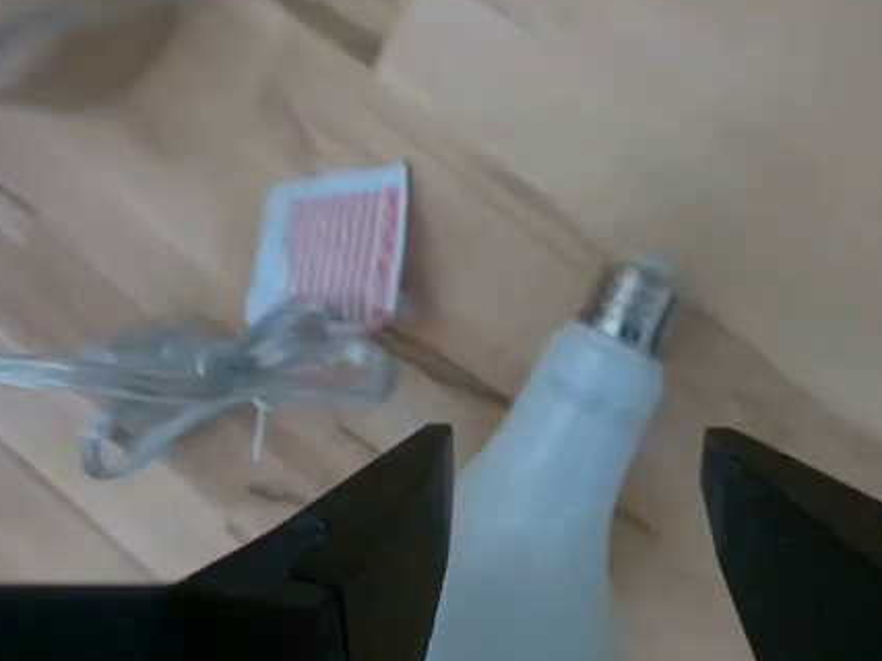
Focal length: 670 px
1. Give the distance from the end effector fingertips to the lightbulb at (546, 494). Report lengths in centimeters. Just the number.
4.6
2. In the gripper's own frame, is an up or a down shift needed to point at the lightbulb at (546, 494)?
down
